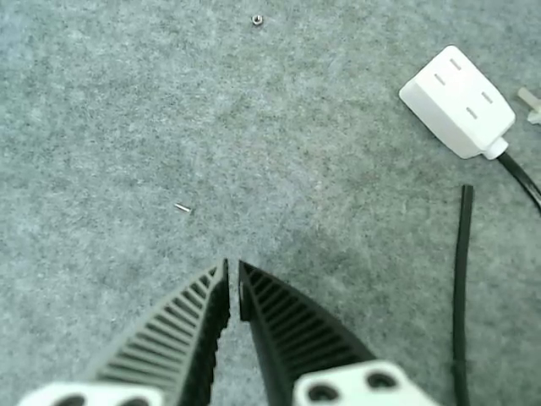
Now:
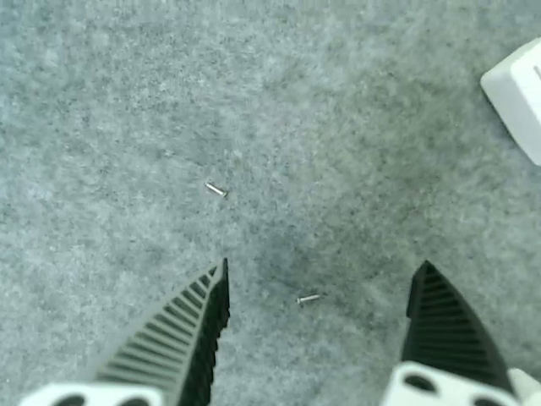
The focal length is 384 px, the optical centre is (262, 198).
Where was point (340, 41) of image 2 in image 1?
[276, 76]
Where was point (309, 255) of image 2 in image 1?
[273, 257]
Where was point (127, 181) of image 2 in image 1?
[104, 209]
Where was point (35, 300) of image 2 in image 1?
[24, 325]
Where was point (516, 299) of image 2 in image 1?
[469, 279]
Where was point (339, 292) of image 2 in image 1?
[304, 288]
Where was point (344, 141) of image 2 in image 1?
[291, 155]
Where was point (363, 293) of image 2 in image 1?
[327, 287]
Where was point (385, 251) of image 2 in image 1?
[341, 247]
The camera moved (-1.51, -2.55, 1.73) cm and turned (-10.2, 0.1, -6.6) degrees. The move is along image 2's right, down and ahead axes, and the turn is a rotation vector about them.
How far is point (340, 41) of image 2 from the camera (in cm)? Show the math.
Same point in image 1: (276, 76)
Lens distortion: small
With the camera's turn undone = (276, 76) rotated by (10.2, -0.1, 6.6) degrees = (296, -2)
Disparity in x = 296 − 340 = -44 px
Pixels from centre = 296 − 262 = 34 px
Depth = (focal length × move right − pixels from centre × move ahead) ÷ disparity = (384 × (-1.51) − 34 × 1.73) ÷ (-44) = (-579.84 − 58.82) ÷ (-44) = -638.66 ÷ (-44) = 14.5 cm
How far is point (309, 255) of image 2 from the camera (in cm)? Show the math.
Same point in image 1: (273, 257)
Lens distortion: small
With the camera's turn undone = (273, 257) rotated by (10.2, -0.1, 6.6) degrees = (269, 189)
Disparity in y = 189 − 255 = -66 px
Pixels from centre = 189 − 198 = -9 px
Depth = (focal length × move down − pixels from centre × move ahead) ÷ disparity = (384 × (-2.55) − (-9) × 1.73) ÷ (-66) = (-979.2 − (-15.57)) ÷ (-66) = -963.63 ÷ (-66) = 14.6 cm
